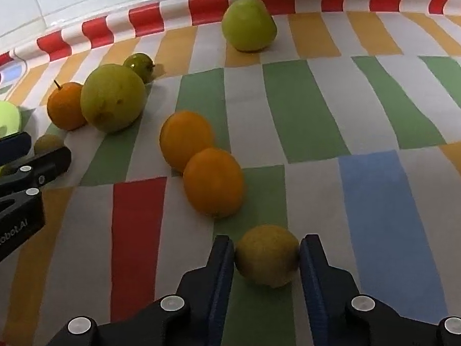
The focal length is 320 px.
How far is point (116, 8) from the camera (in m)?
0.310
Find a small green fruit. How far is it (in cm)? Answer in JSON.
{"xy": [147, 67], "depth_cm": 24.8}
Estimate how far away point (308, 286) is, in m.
0.092
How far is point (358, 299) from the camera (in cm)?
7.4
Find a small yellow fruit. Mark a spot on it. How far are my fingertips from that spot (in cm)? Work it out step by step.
Where the fingertips would meet: at (268, 246), depth ≈ 12.9 cm
Small yellow fruit: at (266, 256), depth ≈ 11.8 cm
Ahead = object depth - fingertip depth = 11.8 - 12.9 = -1.1 cm
Right of the fingertips ≈ -0.1 cm
Down from the fingertips ≈ 0.1 cm
Total distance = √(ahead² + right² + down²) = √((-1.1)² + (-0.1)² + 0.1²) = 1.1 cm
